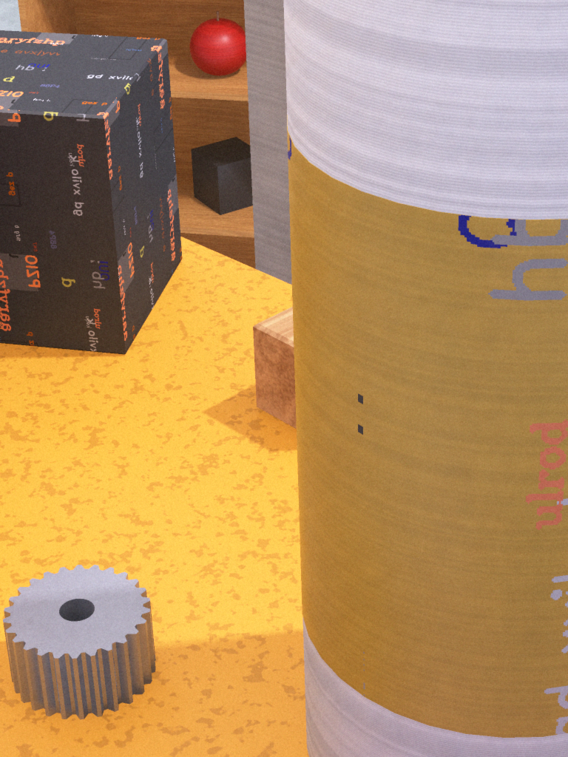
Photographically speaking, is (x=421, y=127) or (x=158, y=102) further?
(x=158, y=102)

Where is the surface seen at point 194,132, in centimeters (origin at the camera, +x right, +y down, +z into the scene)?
(-10.3, -28.4, 194.4)

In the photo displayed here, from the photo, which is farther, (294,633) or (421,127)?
(294,633)

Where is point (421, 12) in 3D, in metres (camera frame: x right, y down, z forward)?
(0.022, -0.058, 0.265)

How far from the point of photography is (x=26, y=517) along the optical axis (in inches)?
18.67

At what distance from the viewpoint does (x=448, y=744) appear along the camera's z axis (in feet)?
1.121

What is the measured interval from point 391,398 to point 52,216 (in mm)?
247

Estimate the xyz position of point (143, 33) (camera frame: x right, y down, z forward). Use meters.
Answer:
(-0.158, -0.388, 1.893)

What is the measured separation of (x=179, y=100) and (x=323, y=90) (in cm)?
166.7

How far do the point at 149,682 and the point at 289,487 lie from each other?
89mm

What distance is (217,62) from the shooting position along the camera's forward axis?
5.770 ft

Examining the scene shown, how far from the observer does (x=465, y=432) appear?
301 mm

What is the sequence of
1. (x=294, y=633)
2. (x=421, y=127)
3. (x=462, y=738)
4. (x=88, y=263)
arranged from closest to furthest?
(x=421, y=127) → (x=462, y=738) → (x=294, y=633) → (x=88, y=263)

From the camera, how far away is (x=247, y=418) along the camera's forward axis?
1.688ft

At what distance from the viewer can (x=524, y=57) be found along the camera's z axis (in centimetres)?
26.3

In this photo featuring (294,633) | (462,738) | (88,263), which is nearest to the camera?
(462,738)

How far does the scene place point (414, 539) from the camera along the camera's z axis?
0.319 metres

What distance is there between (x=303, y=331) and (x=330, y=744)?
100mm

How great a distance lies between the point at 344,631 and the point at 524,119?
0.124m

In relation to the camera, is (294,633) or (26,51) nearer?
(294,633)

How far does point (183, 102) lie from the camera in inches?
75.87

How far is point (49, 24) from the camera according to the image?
1817 mm

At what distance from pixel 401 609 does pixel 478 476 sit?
0.038 metres
